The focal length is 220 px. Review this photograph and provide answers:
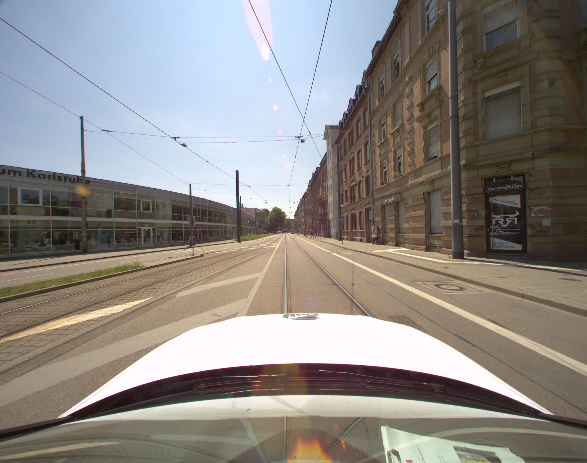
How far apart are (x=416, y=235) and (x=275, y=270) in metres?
9.56

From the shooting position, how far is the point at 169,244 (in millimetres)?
28701

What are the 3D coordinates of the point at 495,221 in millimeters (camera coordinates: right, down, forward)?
(8332, -366, 9259)

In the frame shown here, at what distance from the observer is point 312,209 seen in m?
64.3

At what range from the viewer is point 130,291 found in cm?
576

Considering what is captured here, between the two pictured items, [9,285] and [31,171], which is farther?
[31,171]

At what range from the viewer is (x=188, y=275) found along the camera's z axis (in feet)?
26.2

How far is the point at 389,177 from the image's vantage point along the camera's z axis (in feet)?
55.7

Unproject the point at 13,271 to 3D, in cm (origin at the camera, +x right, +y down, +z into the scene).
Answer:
(-1528, 221, 1180)

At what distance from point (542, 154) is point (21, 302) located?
16.4m

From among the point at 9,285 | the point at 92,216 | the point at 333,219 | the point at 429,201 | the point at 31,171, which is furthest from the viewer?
the point at 333,219

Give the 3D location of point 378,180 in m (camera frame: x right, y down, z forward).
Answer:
(6.99, -4.22, 18.89)

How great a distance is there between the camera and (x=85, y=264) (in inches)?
541

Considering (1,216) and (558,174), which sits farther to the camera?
(1,216)

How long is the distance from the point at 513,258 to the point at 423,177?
5.81 meters

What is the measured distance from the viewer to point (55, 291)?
20.1ft

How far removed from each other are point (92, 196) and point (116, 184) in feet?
8.17

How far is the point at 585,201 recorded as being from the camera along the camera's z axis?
809 centimetres

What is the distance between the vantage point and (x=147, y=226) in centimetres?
2632

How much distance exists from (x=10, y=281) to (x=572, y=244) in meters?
21.3

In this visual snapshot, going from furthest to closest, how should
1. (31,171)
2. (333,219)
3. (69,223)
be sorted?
(333,219)
(69,223)
(31,171)

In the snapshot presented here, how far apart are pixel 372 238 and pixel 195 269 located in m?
15.7

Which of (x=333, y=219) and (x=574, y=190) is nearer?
(x=574, y=190)
